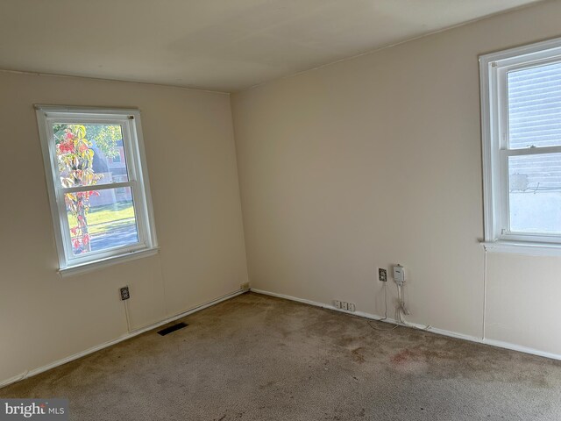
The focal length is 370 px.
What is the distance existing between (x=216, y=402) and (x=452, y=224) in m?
2.07

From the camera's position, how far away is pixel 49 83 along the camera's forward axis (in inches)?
114

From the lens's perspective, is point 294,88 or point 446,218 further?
point 294,88

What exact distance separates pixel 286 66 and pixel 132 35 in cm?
139

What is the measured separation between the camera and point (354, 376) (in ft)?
8.00

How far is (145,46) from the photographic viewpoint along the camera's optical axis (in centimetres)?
246

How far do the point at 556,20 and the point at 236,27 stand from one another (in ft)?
6.35

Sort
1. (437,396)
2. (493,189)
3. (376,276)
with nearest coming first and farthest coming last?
(437,396) < (493,189) < (376,276)

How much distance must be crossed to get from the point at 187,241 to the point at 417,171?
2.34 meters

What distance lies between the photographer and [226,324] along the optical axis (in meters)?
3.49

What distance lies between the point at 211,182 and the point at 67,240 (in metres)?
1.51

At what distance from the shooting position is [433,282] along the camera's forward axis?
2.92 m

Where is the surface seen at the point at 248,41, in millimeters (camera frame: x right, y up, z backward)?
(-220, 1158, -2525)

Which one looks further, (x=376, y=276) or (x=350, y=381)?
(x=376, y=276)

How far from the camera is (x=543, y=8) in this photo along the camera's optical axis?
2240 millimetres

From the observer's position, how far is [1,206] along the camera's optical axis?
2.69m

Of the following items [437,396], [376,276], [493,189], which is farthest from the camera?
[376,276]

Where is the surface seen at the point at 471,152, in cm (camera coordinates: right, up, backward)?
(136, 41, -262)

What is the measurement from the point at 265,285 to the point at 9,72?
3.04 m

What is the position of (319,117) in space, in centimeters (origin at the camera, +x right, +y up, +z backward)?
(36, 87, -342)

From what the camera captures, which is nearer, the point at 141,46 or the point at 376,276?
the point at 141,46

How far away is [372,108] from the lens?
10.1 feet

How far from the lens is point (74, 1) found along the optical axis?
175 centimetres
